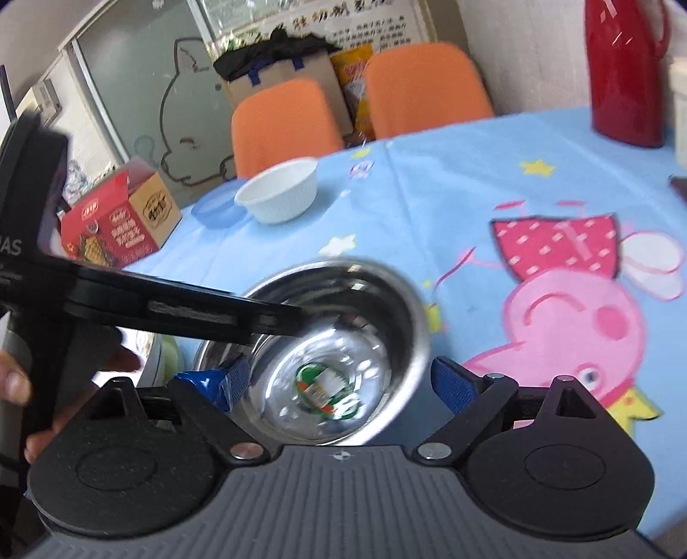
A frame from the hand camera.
Q1. Work out how far the red snack box near (120, 219) is from the camera's viewpoint. (in m)
A1. 0.437 metres.

Q2. I wonder if the translucent blue bowl near (214, 210) is further away from the camera than the steel bowl near (339, 318). Reply YES or NO.
A2. YES.

Q3. For my depth test, please say which of pixel (463, 186) and pixel (569, 398) is the farther object.
A3. Pixel (463, 186) is deeper.

Q4. What depth does the camera see pixel (78, 249) at? (in m)
A4. Around 0.460 metres.

Q5. How far is the translucent blue bowl near (214, 210) located from the red snack box near (120, 219)? (in m)
A5. That's roughly 0.206 metres.

Q6. Which one is closer up, pixel (182, 122) or pixel (473, 290)?
A6. It's pixel (473, 290).

Q7. depth check: pixel (144, 49) beyond pixel (375, 256)? Reply YES or NO.
A7. YES.

Q8. Measure pixel (182, 122) to the steel bowl near (339, 318), straight line. (in m)
A8. Somewhere around 1.638 metres.

